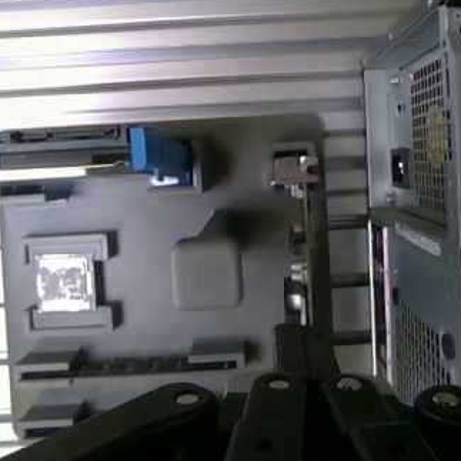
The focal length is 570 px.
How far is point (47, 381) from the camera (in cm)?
35.1
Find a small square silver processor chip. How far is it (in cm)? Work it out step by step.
Location: (66, 277)
Edges: (36, 284), (94, 281)
Span in the image = sqrt((94 - 36)**2 + (284 - 281)**2) = 58 px
Real span ~ 3.7 cm
Depth = focal length * real span / span in the image = 570 * 3.7 / 58 = 36.4 cm
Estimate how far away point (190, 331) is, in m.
0.371
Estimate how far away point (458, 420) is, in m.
0.100
